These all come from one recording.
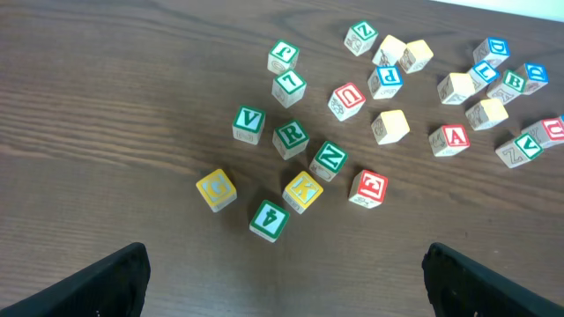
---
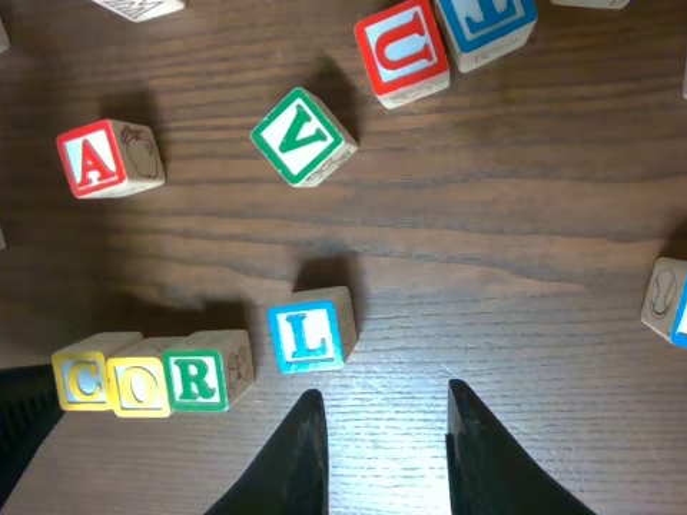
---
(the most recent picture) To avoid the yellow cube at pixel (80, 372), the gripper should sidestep right.
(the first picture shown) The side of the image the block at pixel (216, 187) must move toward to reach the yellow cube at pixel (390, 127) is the right.
